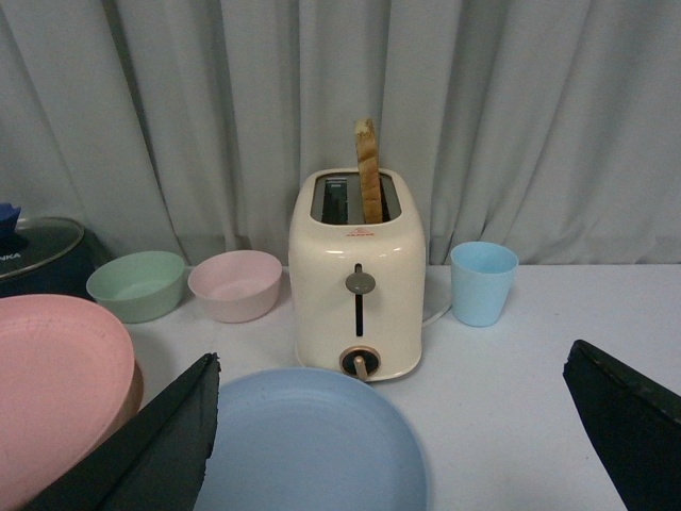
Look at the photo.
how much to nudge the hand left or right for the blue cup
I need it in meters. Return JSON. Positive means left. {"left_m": -0.148}
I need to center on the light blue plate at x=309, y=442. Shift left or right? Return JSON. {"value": "left"}
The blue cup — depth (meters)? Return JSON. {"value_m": 0.470}
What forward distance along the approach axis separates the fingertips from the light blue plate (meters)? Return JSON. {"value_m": 0.165}
